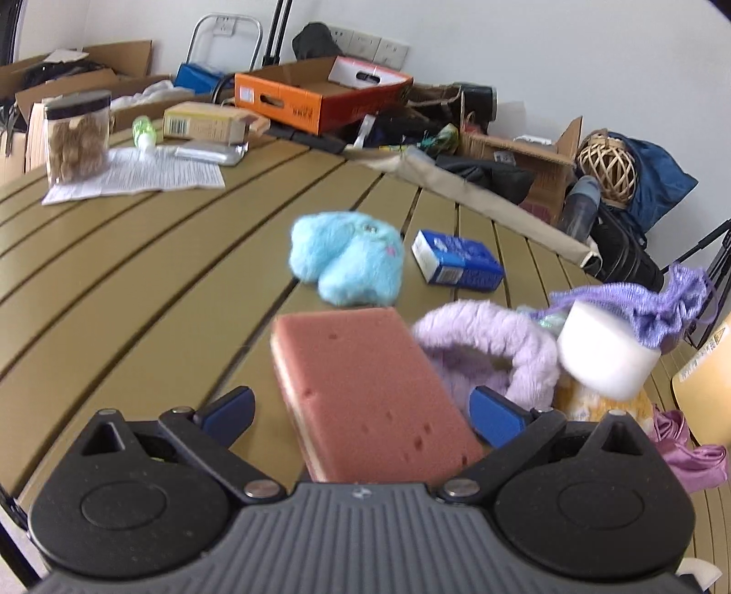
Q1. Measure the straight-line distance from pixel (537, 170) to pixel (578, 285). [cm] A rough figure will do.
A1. 28

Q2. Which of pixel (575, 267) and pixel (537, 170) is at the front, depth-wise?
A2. pixel (575, 267)

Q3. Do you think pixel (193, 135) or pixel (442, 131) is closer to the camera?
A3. pixel (193, 135)

